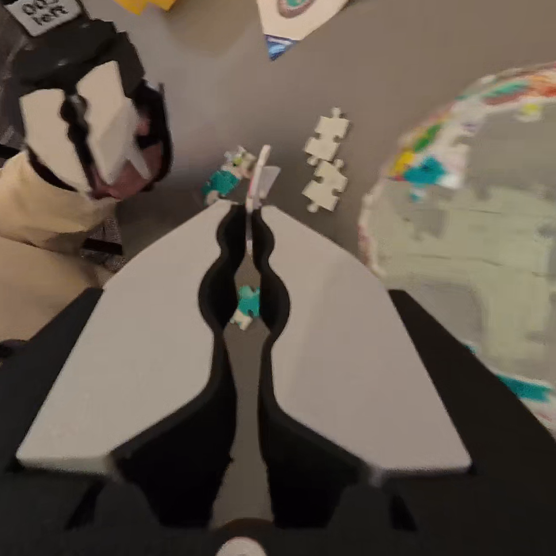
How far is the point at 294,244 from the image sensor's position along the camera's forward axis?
10.9 centimetres

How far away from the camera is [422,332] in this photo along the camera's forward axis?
0.088m

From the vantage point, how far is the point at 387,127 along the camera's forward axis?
0.988ft

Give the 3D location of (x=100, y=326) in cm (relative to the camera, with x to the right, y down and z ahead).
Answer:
(-3.3, 0.8, 8.3)

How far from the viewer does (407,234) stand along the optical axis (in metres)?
0.153

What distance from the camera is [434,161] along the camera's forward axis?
5.79 inches

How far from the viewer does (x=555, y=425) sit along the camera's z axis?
0.148 m

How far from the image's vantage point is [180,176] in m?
0.426

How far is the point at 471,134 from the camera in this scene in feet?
0.466

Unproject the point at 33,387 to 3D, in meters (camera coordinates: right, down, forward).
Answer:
(-0.039, 0.017, 0.072)

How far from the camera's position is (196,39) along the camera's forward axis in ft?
1.433
